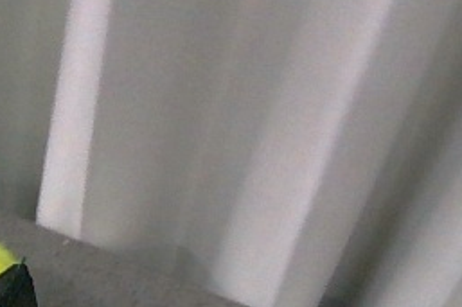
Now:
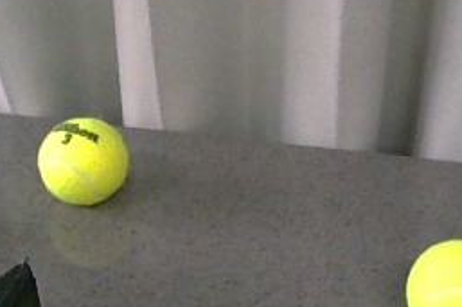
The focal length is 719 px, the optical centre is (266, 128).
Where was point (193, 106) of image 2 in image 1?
[120, 225]
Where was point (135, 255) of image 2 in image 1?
out of view
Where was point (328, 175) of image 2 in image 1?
out of view
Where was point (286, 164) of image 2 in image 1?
out of view
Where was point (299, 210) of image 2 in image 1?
out of view
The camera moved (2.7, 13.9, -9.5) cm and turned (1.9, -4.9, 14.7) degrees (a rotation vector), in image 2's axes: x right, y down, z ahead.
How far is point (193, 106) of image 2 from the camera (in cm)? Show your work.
In image 1: (120, 225)
Lens distortion: small
Corrected for the turn = (120, 225) rotated by (-1.9, 4.9, -14.7) degrees = (214, 274)
Shift in y = 274 − 106 = 168 px
Pixels from centre = 274 − 128 = 146 px
Depth = (focal length × move down − pixels from centre × move ahead) ÷ shift = (719 × 13.9 − 146 × (-9.5)) ÷ 168 = (9994.1 − (-1387)) ÷ 168 = 11381.1 ÷ 168 = 67.7 cm
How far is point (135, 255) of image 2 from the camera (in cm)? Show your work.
In image 1: out of view, so can't triangulate
Estimated depth ≈ 52.9 cm
